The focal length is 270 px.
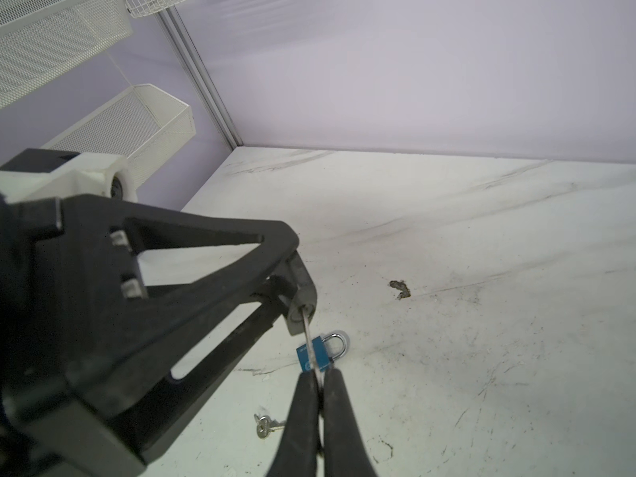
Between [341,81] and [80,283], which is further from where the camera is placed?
[341,81]

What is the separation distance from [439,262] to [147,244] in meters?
0.356

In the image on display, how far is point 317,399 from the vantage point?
0.262 feet

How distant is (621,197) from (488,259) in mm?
193

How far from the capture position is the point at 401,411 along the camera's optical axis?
28.5 cm

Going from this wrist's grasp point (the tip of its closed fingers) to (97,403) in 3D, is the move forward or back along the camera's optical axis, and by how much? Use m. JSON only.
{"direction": "back", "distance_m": 0.037}

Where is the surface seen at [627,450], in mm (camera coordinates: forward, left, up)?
(227, -256, -164)

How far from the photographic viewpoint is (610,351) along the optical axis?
26.6 centimetres

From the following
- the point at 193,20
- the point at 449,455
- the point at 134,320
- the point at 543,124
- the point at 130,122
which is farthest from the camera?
the point at 193,20

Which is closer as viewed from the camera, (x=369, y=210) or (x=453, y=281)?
(x=453, y=281)

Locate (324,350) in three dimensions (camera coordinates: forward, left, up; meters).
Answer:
(0.330, -0.007, -0.128)

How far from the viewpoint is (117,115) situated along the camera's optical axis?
49.4 centimetres

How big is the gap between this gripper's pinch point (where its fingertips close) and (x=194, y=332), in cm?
4.5

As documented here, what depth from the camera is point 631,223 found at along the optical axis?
33.0 centimetres

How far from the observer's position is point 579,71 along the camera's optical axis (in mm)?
348

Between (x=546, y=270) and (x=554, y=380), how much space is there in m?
0.122

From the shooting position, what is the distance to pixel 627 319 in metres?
0.277

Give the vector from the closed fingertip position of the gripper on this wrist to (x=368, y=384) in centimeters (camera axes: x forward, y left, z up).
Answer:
(21.1, -5.9, -10.6)

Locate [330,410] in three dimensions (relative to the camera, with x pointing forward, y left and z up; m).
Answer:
(0.075, -0.003, -0.044)

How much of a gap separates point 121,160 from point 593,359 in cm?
42.6

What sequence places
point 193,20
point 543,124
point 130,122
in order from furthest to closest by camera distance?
1. point 193,20
2. point 130,122
3. point 543,124

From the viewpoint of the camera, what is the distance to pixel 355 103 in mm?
532

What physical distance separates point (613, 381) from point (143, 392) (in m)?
0.379

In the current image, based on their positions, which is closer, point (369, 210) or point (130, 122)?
point (369, 210)

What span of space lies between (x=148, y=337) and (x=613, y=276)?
444 millimetres

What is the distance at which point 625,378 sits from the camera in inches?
9.94

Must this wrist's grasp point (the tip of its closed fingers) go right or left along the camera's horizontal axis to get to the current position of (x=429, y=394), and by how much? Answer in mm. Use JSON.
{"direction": "right", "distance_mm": 119}
